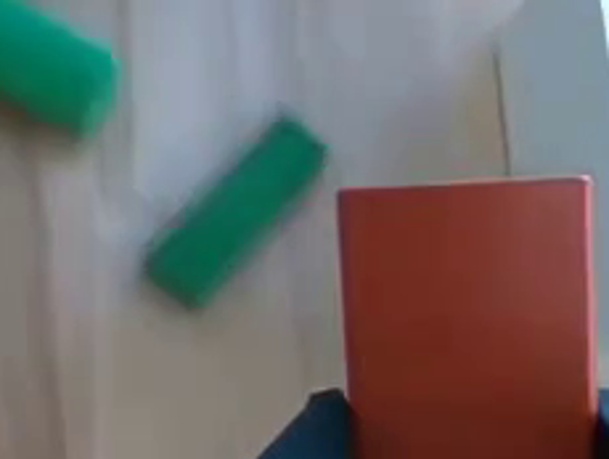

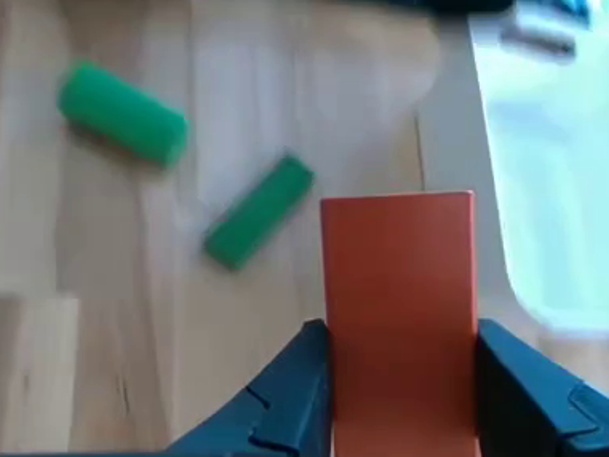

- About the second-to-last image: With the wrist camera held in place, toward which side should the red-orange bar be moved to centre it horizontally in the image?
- left
